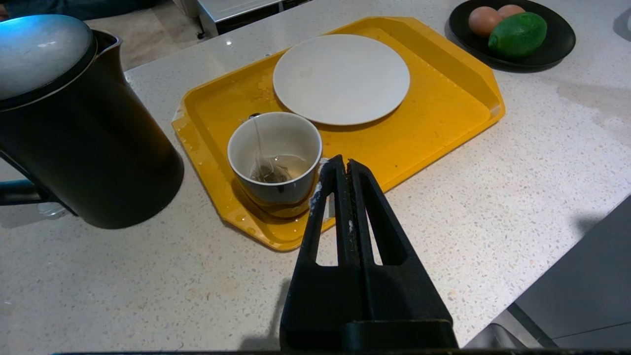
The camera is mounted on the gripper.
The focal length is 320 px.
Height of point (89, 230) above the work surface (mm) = 0
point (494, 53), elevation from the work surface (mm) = 21
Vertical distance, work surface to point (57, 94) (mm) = 169
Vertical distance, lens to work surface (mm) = 335
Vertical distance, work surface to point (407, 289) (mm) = 253
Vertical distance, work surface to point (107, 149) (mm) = 104
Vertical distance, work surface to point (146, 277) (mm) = 0
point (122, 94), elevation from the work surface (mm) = 130
